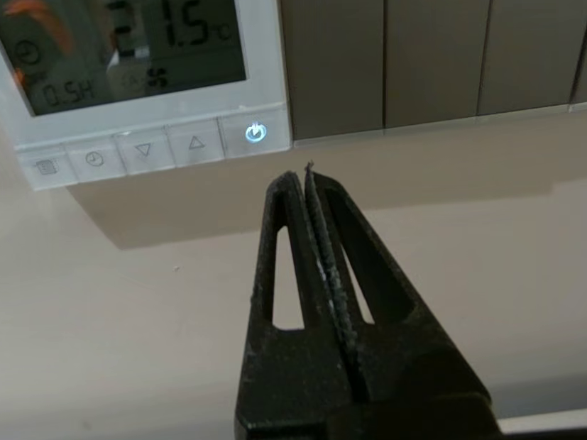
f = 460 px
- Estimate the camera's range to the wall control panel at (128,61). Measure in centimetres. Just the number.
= 11.1
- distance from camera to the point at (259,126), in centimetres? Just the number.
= 12.8
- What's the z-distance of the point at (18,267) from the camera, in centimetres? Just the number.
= 16.8
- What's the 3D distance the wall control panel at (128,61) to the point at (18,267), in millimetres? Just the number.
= 105
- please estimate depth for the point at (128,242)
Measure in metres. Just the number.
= 0.168
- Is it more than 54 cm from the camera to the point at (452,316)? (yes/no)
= no
